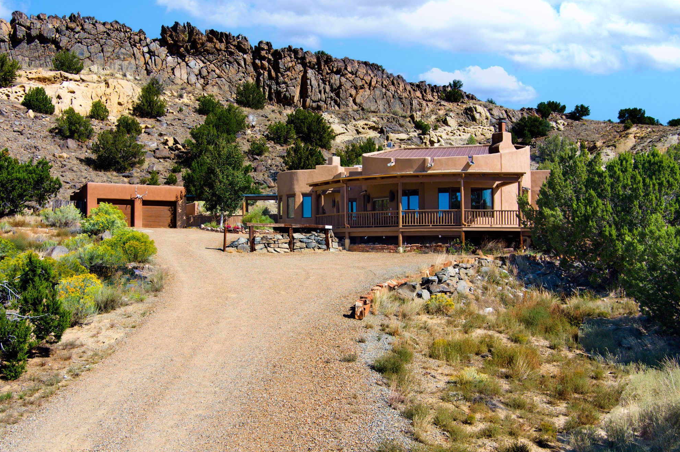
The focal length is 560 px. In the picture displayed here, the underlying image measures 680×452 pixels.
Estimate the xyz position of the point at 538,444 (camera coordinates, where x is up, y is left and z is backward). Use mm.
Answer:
(-3000, -2729, -7739)

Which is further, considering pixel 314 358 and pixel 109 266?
pixel 109 266

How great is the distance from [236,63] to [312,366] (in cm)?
7097

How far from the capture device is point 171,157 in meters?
53.1

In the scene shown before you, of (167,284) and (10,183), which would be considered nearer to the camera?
(167,284)

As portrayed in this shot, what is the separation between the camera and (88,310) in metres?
12.5

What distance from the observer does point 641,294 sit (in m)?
11.6

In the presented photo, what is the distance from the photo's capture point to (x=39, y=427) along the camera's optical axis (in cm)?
793

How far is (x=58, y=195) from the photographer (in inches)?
1599

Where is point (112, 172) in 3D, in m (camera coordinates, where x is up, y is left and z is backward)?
(4.62, 19.47, -47.87)

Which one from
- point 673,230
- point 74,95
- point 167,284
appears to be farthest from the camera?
point 74,95

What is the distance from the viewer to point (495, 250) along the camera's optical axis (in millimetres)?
21847

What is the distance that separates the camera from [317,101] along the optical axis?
75.8 m

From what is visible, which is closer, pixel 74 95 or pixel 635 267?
pixel 635 267

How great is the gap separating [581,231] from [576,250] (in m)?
0.61

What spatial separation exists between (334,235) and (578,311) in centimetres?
1385

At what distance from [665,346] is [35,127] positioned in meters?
53.2

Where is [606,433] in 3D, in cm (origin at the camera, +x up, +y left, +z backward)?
(-291, -374, -790)

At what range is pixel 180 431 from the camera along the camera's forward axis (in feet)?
25.4

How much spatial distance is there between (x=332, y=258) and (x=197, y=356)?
11.4 m

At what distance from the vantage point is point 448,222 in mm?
23363

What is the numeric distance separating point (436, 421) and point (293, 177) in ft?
80.0

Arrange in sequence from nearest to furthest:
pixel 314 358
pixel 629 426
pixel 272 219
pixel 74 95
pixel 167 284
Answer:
pixel 629 426 → pixel 314 358 → pixel 167 284 → pixel 272 219 → pixel 74 95
